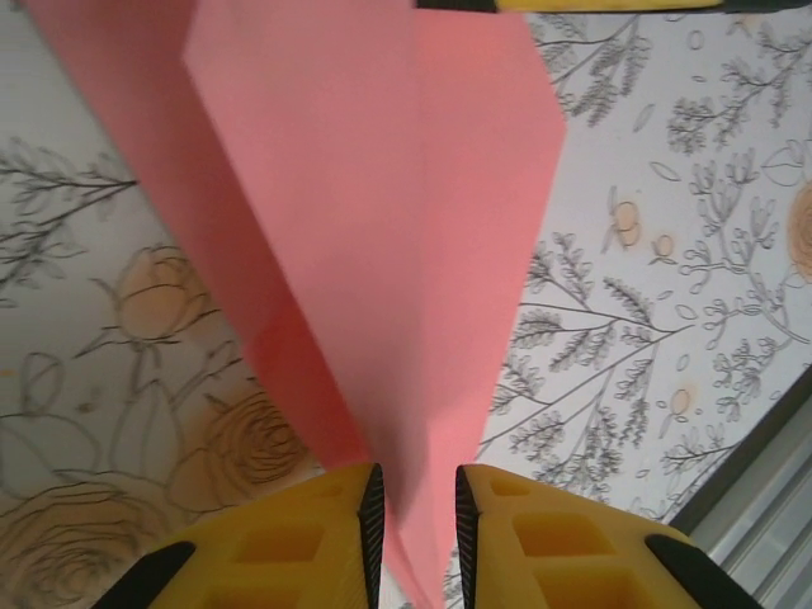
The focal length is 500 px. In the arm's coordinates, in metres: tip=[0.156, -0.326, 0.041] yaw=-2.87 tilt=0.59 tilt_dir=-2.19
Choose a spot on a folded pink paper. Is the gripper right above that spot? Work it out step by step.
Folded pink paper: pixel (381, 254)
Spot straight below the gripper: (372, 445)
Offset right in the picture: about 0.003 m
Offset up in the picture: about 0.044 m
Picture right, in the arm's axes = (cos(yaw), sin(yaw)) = (cos(-2.87), sin(-2.87)) = (-0.963, -0.268)
Picture up, in the arm's axes = (-sin(yaw), cos(yaw)) = (0.268, -0.963)
Move = offset right * picture right + offset up * picture up = 0.003 * (-0.963, -0.268) + 0.044 * (0.268, -0.963) = (0.009, -0.043) m
Target = tip + move = (0.156, -0.326) + (0.009, -0.043) = (0.165, -0.369) m
Distance to move = sqrt(0.009^2 + (-0.043)^2) = 0.044 m
Lined up (within 0.02 m)? 0.044 >= 0.02, so no
